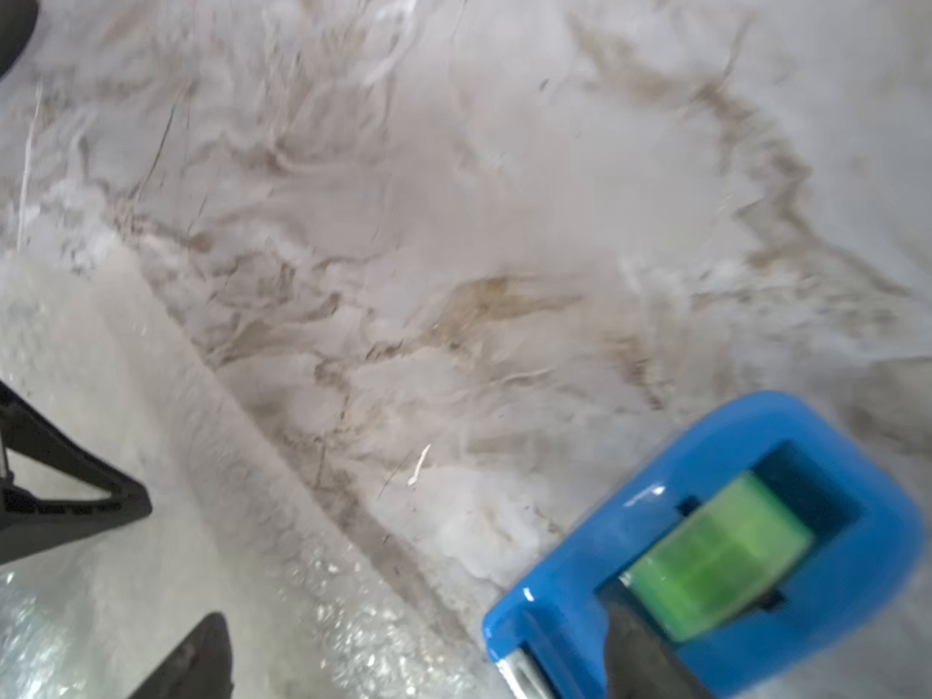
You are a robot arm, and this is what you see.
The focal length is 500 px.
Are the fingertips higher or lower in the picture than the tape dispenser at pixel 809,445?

In the picture, the fingertips appear lower than the tape dispenser at pixel 809,445.

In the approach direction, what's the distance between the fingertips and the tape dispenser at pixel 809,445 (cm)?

4.2 cm ahead.

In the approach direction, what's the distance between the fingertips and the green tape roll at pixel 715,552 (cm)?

2.4 cm ahead.

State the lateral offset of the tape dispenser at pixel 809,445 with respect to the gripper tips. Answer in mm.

Probably 99 mm to the right.

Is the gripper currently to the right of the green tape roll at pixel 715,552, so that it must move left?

Nope

